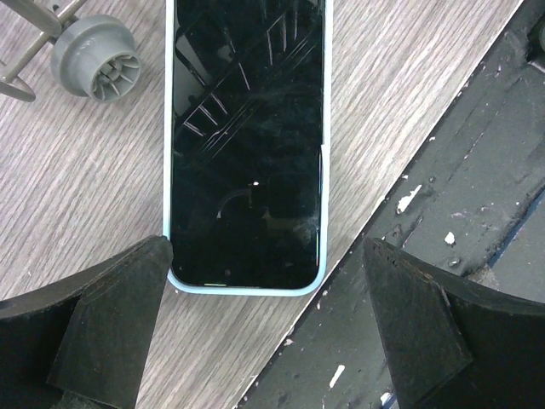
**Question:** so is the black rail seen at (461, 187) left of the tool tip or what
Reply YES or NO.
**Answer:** NO.

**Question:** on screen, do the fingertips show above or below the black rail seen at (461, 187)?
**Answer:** Below.

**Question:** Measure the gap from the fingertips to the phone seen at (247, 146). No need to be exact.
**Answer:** 47 millimetres.

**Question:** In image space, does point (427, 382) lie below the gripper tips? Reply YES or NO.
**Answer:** YES.

